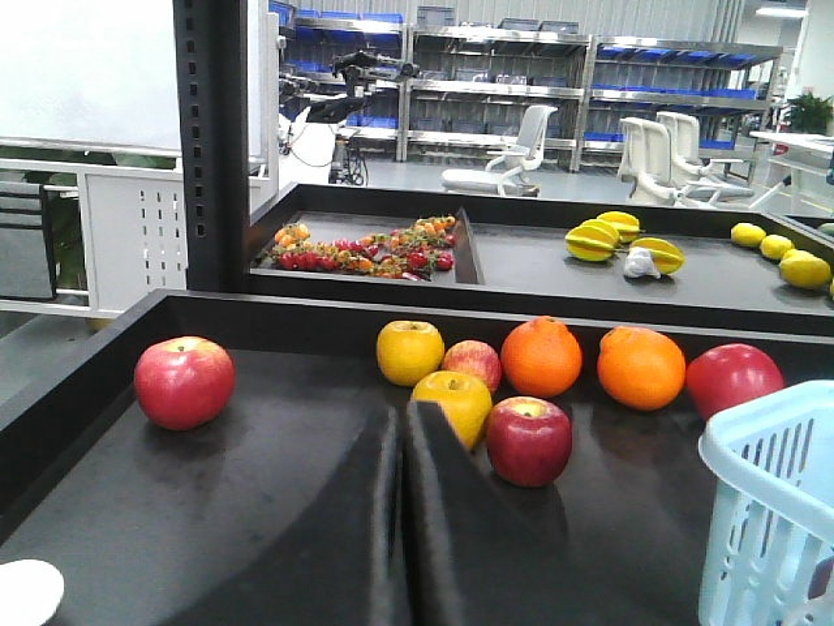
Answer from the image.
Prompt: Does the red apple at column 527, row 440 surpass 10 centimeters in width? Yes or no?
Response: no

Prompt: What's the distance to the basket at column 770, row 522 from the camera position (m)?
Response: 0.385 meters

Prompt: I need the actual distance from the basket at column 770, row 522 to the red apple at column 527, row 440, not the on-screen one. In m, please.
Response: 0.216 meters

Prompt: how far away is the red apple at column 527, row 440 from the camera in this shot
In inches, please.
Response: 22.5 inches

